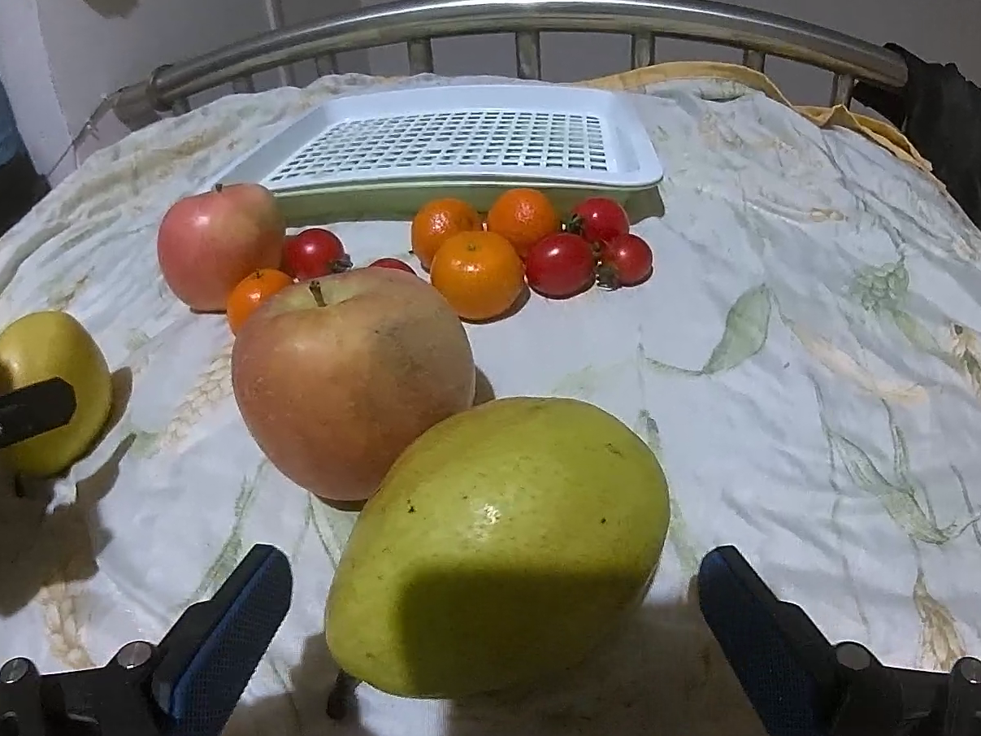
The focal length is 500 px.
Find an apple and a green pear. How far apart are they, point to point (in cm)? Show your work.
Apple: at (348, 364), depth ≈ 12.2 cm
Green pear: at (515, 529), depth ≈ 8.7 cm
Offset in the image plane ≈ 5.2 cm
Depth offset = 12.2 - 8.7 = 3.5 cm
Distance = √(offset in the image plane² + depth offset²) = √(5.2² + 3.5²) = 6.3 cm
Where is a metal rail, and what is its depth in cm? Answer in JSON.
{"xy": [641, 15], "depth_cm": 43.5}
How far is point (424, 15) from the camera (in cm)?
47.2
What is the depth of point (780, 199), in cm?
29.6
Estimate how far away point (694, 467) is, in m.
0.159
